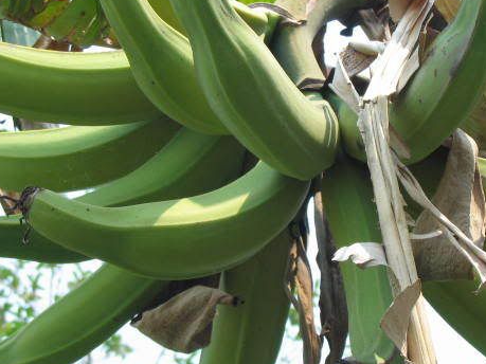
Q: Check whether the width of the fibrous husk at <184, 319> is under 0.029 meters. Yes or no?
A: No
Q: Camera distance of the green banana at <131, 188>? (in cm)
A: Approximately 112.5 centimeters
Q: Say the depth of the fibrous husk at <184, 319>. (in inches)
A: Approximately 43.7 inches
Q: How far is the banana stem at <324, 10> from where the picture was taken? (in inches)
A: Approximately 47.6 inches
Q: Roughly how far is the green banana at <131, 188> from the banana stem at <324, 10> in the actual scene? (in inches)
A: Approximately 8.7 inches
